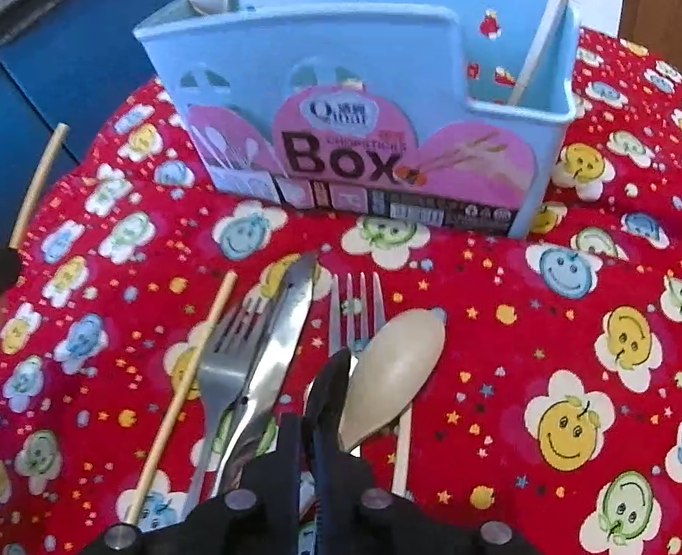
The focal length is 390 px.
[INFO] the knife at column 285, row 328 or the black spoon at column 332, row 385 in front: black spoon
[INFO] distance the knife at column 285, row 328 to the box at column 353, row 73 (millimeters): 107
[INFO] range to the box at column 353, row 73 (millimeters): 130
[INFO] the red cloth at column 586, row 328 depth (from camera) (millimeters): 144
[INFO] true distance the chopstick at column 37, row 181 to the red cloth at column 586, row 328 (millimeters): 245
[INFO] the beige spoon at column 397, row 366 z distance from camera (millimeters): 139
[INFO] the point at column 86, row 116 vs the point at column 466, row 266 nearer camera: point at column 466, row 266
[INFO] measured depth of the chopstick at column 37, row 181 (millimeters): 128
